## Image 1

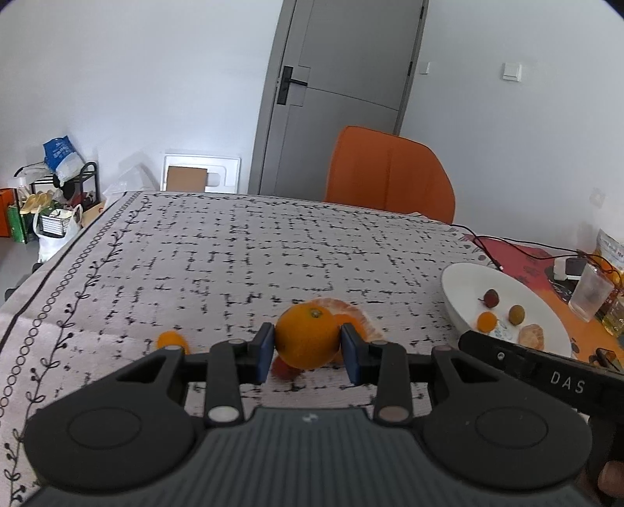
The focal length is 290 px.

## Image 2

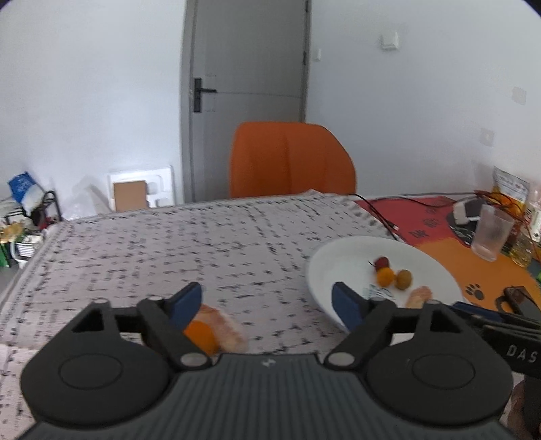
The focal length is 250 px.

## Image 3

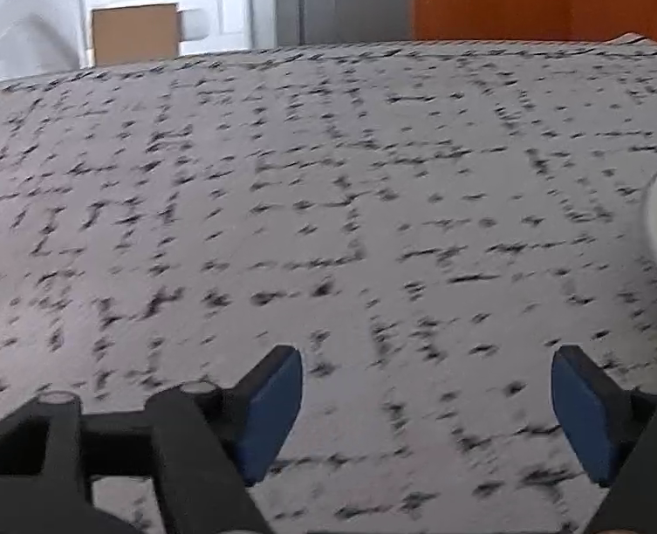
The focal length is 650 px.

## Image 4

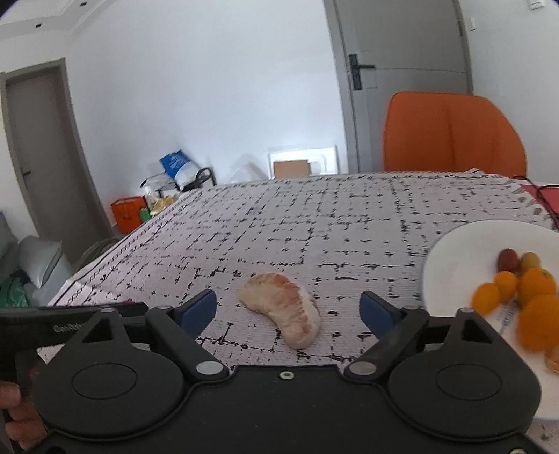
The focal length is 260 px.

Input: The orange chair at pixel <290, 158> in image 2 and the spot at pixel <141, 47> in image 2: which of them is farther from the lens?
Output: spot at pixel <141, 47> in image 2
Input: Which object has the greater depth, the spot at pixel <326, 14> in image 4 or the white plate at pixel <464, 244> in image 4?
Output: spot at pixel <326, 14> in image 4
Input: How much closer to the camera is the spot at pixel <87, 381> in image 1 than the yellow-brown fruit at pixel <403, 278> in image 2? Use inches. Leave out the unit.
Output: 5.5
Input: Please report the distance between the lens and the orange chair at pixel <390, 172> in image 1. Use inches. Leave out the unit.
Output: 33.7
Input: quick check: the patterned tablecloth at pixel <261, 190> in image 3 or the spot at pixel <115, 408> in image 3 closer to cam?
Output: spot at pixel <115, 408> in image 3
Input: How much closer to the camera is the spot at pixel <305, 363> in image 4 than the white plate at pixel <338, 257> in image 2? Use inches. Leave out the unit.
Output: 6.5
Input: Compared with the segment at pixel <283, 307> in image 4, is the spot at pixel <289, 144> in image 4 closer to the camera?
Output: no
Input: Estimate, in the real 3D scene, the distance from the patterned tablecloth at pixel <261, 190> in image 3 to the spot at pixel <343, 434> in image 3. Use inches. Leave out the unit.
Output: 6.0
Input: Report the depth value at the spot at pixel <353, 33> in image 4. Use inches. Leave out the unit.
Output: 46.9
